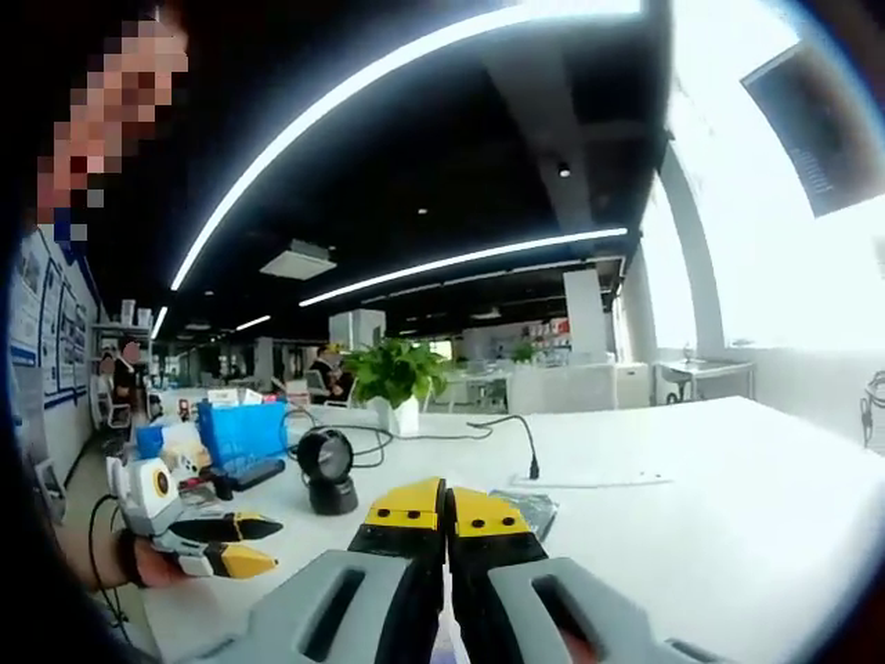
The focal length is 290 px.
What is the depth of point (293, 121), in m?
1.302
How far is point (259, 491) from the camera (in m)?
0.405
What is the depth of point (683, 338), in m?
2.316
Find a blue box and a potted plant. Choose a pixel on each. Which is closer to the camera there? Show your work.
Blue box: pixel (241, 435), depth ≈ 52.5 cm
Potted plant: pixel (397, 372), depth ≈ 87.2 cm
Compare the depths: 52.5 < 87.2
Closer to the camera: blue box
